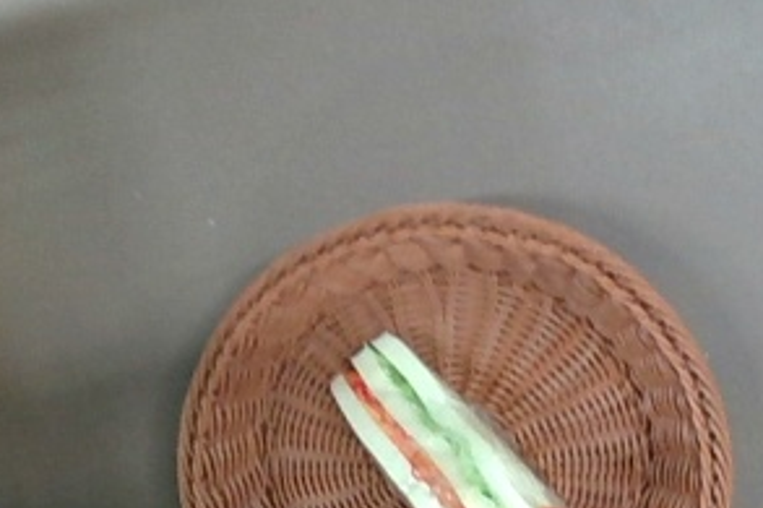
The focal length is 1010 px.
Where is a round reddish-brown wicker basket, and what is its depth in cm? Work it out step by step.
Location: (519, 306)
Opposite edges: (180, 466), (730, 466)
Apparent span = 730 - 180 = 550 px
Actual span ≈ 28.8 cm
Distance = focal length * actual span / apparent span = 1010 * 28.8 / 550 = 52.9 cm
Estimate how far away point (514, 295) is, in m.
0.545
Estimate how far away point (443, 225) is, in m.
0.498
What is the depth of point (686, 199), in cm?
54.4
